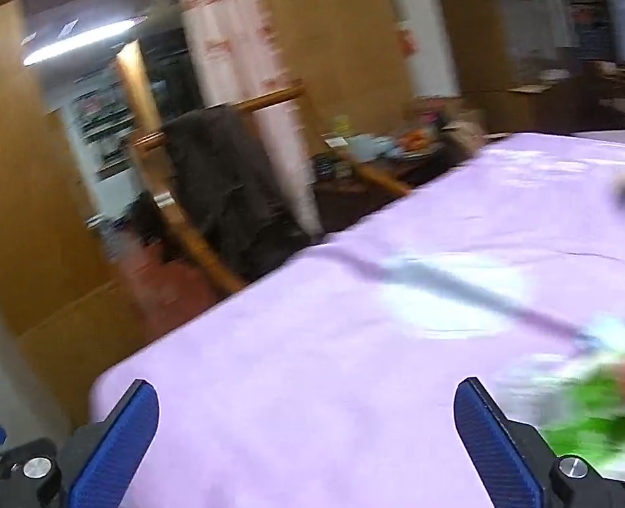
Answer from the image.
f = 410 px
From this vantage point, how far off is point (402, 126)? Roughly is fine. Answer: 250 centimeters
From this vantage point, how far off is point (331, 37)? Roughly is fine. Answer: 204 centimeters
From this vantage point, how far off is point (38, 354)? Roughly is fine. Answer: 139 centimeters
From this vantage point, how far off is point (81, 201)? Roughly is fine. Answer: 144 centimeters
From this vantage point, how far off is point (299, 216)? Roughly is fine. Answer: 111 centimeters
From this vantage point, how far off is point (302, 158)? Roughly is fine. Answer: 202 centimeters
